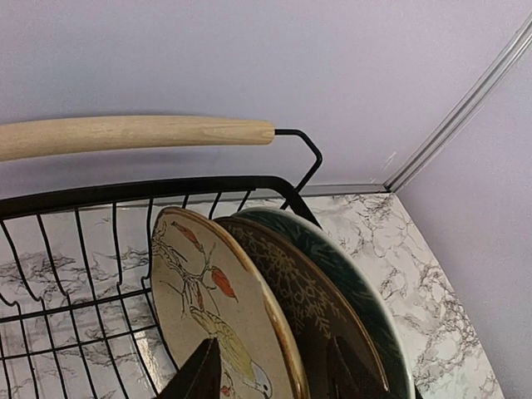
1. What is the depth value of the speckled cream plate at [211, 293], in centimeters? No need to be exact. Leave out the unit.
15
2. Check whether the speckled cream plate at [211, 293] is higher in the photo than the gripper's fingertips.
yes
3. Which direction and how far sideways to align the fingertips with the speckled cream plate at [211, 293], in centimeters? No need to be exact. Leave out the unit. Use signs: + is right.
-3
